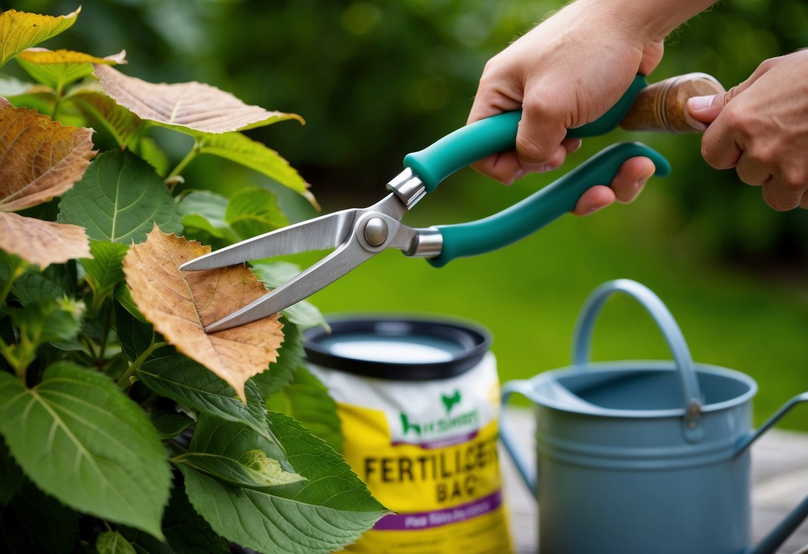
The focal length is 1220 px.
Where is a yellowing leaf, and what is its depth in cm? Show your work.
Location: (185, 104)
Opposite edges: (98, 78), (303, 122)
Size in the image = sqrt((303 - 98)^2 + (122 - 78)^2) = 210 px
Physical size ≈ 11.5 cm
Distance = focal length * physical size / size in the image = 1220 * 11.5 / 210 = 66.8 cm
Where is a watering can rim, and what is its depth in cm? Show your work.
Location: (634, 367)
Opposite edges: (503, 386), (755, 388)
Size in the image = sqrt((755 - 503)^2 + (388 - 386)^2) = 252 px
Physical size ≈ 17.1 cm
Distance = focal length * physical size / size in the image = 1220 * 17.1 / 252 = 82.8 cm
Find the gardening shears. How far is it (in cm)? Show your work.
Location: (439, 166)
Opposite edges: (208, 328), (721, 90)
Size in the image = sqrt((721 - 208)^2 + (328 - 90)^2) = 566 px
Physical size ≈ 31.3 cm
Distance = focal length * physical size / size in the image = 1220 * 31.3 / 566 = 67.5 cm
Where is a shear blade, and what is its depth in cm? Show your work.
Location: (281, 242)
Opposite edges: (179, 268), (356, 218)
Size in the image = sqrt((356 - 179)^2 + (268 - 218)^2) = 184 px
Physical size ≈ 9.4 cm
Distance = focal length * physical size / size in the image = 1220 * 9.4 / 184 = 62.3 cm
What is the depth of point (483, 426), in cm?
79.1
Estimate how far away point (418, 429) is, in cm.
76.2
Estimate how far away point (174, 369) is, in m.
0.578
